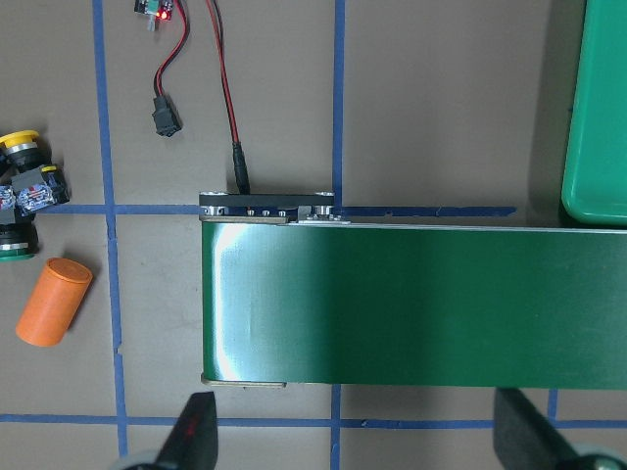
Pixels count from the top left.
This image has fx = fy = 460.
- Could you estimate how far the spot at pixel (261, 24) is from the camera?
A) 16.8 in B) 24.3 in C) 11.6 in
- A) 16.8 in
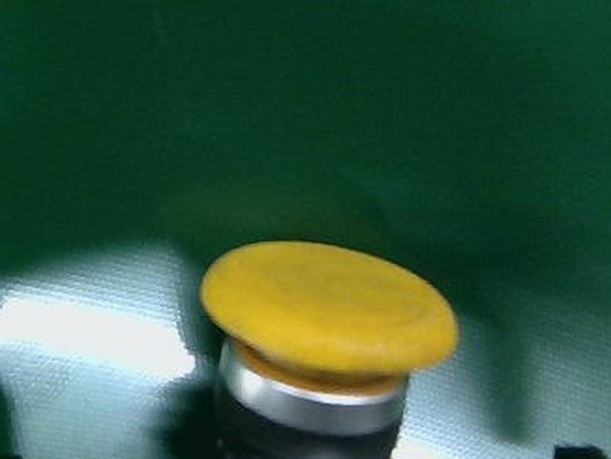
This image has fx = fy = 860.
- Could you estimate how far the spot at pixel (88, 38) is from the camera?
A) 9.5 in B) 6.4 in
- B) 6.4 in
